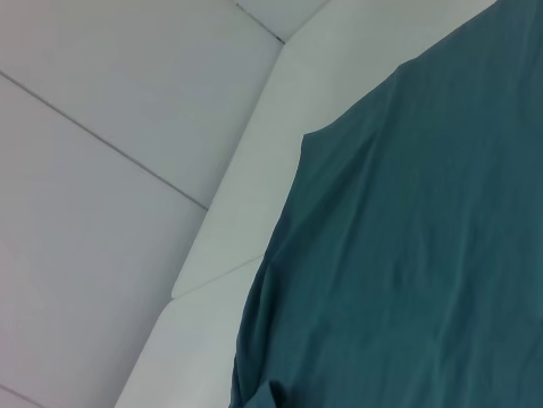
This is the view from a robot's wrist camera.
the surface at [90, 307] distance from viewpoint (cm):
104
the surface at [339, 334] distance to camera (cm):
58
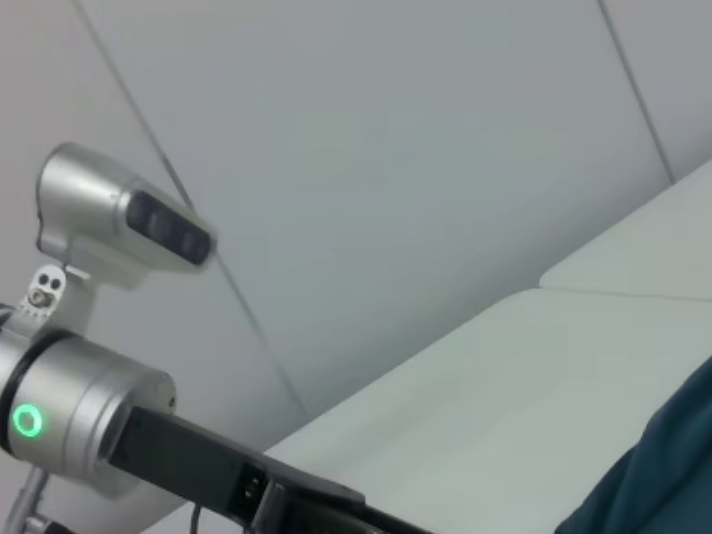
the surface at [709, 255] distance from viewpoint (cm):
82
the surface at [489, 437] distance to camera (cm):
71
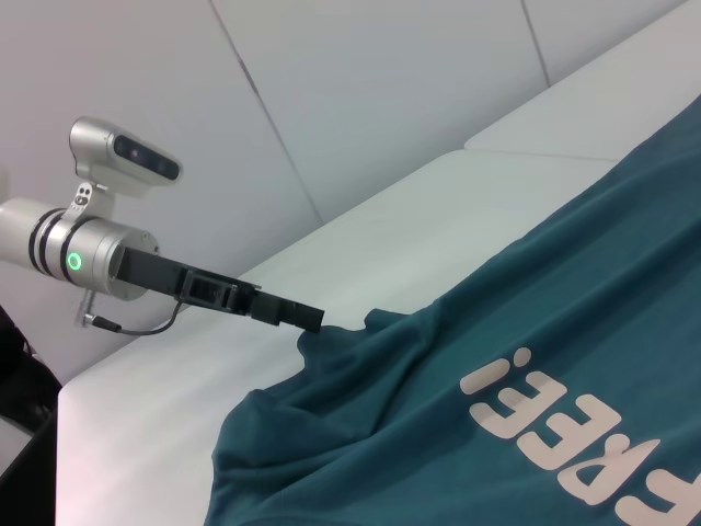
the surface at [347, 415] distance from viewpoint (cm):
47
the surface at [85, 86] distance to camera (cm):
78
